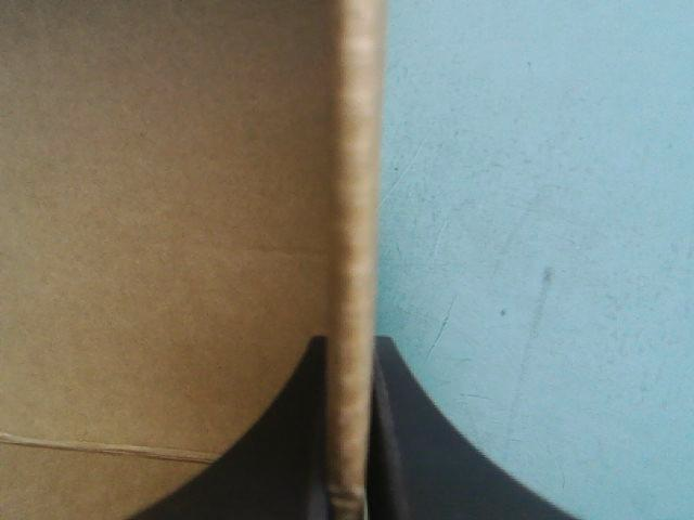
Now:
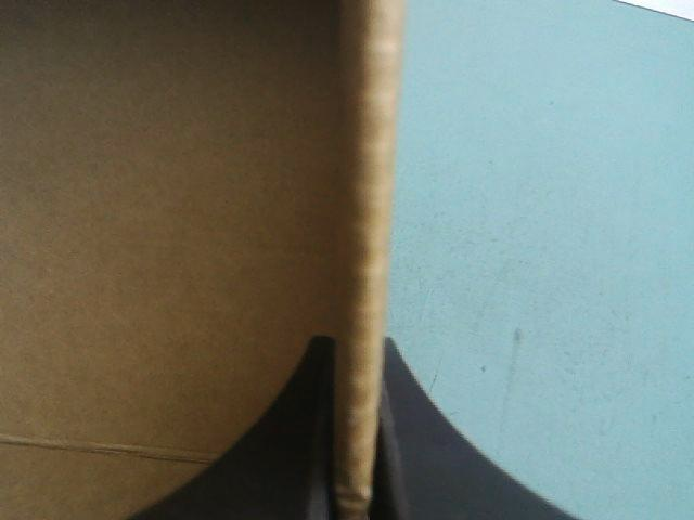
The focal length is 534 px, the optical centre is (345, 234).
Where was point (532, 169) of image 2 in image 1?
[583, 71]
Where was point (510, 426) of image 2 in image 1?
[531, 377]
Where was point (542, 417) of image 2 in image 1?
[571, 368]
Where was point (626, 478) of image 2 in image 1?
[669, 439]
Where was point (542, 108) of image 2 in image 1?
out of view
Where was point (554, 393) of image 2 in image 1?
[588, 341]
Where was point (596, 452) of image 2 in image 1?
[635, 409]
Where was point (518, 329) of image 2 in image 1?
[550, 268]
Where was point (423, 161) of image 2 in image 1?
[444, 67]
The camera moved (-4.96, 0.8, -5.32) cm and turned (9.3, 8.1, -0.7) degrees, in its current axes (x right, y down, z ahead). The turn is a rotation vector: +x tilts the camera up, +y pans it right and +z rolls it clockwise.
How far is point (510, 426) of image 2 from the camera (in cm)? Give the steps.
In image 1: (531, 377)
Lens distortion: small
Corrected for the turn = (531, 377) rotated by (-9.3, -8.1, 0.7) degrees = (456, 469)
Parallax in x = 456 - 510 = -54 px
Pixels from centre = 456 - 345 = 111 px
Depth = (focal length × move right - pixels from centre × move ahead) / parallax = (534 × (-4.96) - 111 × (-5.32)) / (-54) = (-2648.64 - (-590.52)) / (-54) = -2058.12 / (-54) = 38.1 cm
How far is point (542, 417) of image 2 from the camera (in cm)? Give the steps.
In image 1: (571, 368)
Lens distortion: small
Corrected for the turn = (571, 368) rotated by (-9.3, -8.1, 0.7) degrees = (494, 458)
Parallax in x = 494 - 542 = -48 px
Pixels from centre = 494 - 345 = 149 px
Depth = (focal length × move right - pixels from centre × move ahead) / parallax = (534 × (-4.96) - 149 × (-5.32)) / (-48) = (-2648.64 - (-792.68)) / (-48) = -1855.96 / (-48) = 38.7 cm
